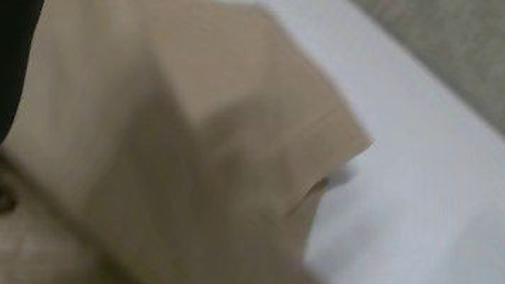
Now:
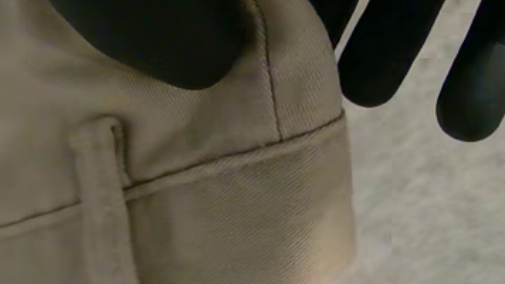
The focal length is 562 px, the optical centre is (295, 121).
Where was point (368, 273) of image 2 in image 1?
out of view
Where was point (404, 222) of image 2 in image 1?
out of view
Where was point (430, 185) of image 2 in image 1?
out of view
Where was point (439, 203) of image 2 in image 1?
out of view
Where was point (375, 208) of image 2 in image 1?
out of view
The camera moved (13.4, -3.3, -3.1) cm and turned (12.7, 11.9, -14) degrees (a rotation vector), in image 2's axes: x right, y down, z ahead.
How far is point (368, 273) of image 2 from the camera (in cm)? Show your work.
Same point in image 1: out of view, so can't triangulate
Estimated depth ≈ 63.5 cm
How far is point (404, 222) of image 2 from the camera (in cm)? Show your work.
Same point in image 1: out of view, so can't triangulate
Estimated depth ≈ 62.5 cm
